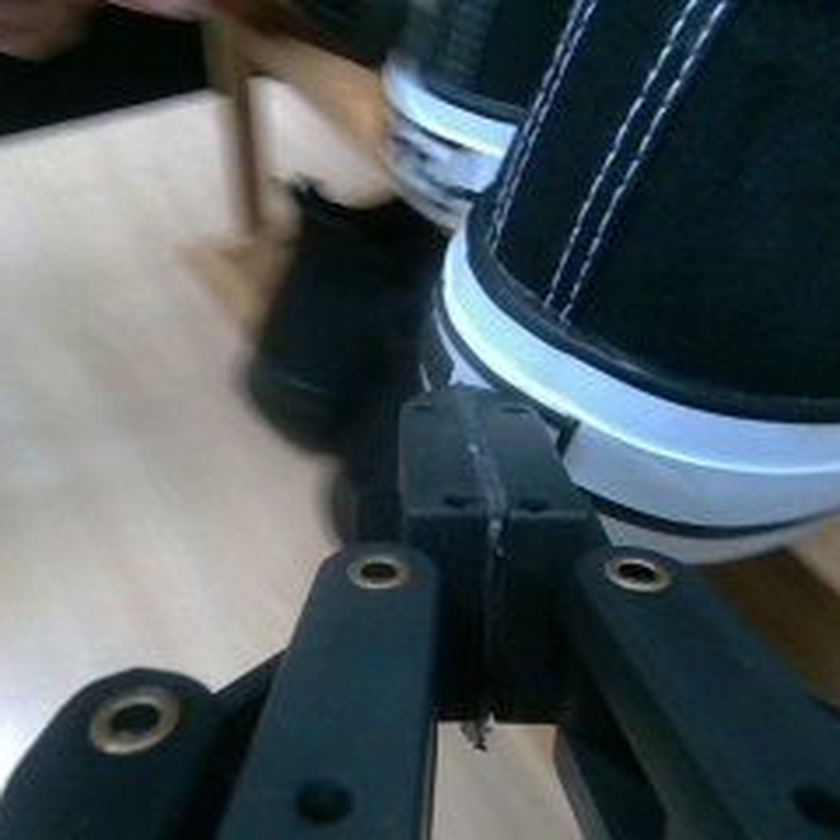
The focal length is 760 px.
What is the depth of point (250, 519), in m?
0.356
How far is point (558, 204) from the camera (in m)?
0.143
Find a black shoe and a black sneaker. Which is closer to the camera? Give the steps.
Black shoe: pixel (348, 302), depth ≈ 31.1 cm
Black sneaker: pixel (789, 264), depth ≈ 13.0 cm
Depths: 13.0 < 31.1
Answer: black sneaker
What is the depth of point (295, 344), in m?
0.331
